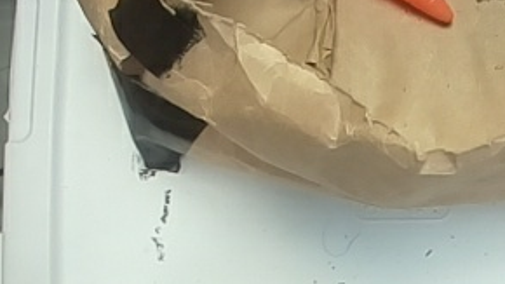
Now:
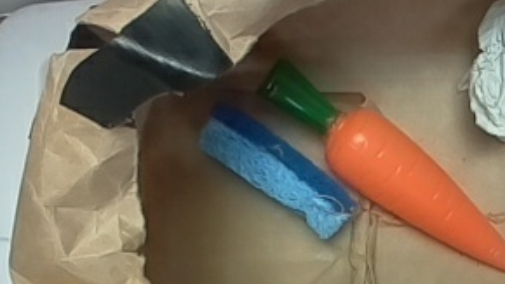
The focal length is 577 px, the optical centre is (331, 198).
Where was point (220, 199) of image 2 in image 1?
out of view
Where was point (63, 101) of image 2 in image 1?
out of view
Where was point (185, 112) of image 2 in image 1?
out of view
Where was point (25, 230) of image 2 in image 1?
out of view
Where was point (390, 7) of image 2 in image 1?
out of view
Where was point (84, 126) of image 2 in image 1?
out of view
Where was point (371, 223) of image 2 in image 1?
out of view
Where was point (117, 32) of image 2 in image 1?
out of view
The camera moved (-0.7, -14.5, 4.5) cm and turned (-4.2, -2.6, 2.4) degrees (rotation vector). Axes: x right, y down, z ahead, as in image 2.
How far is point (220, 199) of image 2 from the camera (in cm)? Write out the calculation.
Same point in image 1: out of view, so can't triangulate
Depth ≈ 24.6 cm
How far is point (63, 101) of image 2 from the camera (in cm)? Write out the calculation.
Same point in image 1: out of view, so can't triangulate
Depth ≈ 13.4 cm
